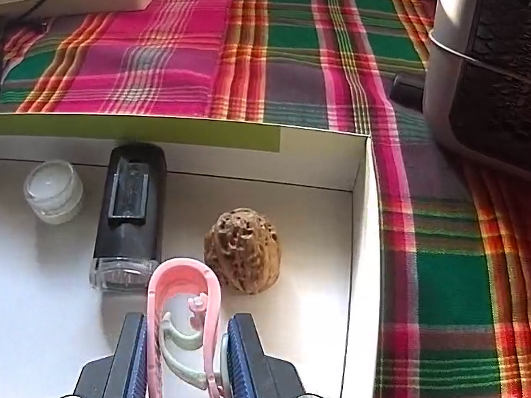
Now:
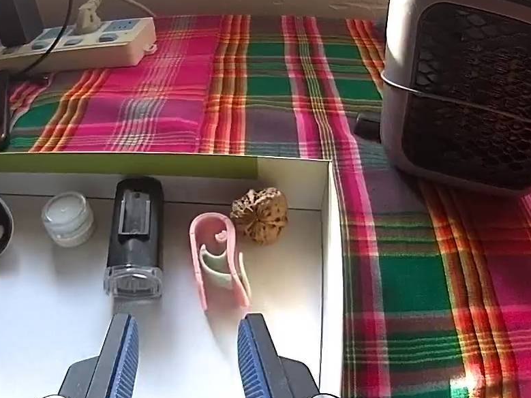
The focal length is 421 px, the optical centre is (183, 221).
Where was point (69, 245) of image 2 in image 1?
[55, 222]
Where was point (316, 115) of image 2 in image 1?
[347, 73]
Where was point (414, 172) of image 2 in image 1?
[460, 152]
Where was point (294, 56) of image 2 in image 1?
[322, 5]
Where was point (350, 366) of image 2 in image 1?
[380, 391]
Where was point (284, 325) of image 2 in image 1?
[307, 334]
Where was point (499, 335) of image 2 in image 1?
out of view
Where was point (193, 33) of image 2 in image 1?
out of view
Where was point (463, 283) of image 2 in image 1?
[507, 293]
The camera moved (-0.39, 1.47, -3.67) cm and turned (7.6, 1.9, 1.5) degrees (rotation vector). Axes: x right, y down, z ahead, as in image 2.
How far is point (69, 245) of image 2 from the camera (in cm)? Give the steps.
In image 1: (55, 222)
Lens distortion: small
With the camera's turn undone = (55, 222) rotated by (-7.6, -1.9, -1.5) degrees = (39, 282)
Disparity in y = 282 - 245 = 37 px
Pixels from centre = 282 - 221 = 61 px
Depth = (focal length * move down - pixels from centre * move ahead) / disparity = (421 * 1.47 - 61 * (-3.67)) / 37 = (618.87 - (-223.87)) / 37 = 842.74 / 37 = 22.8 cm
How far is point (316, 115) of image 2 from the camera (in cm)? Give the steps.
In image 1: (347, 73)
Lens distortion: too large to triangulate
Depth ~ 29.2 cm
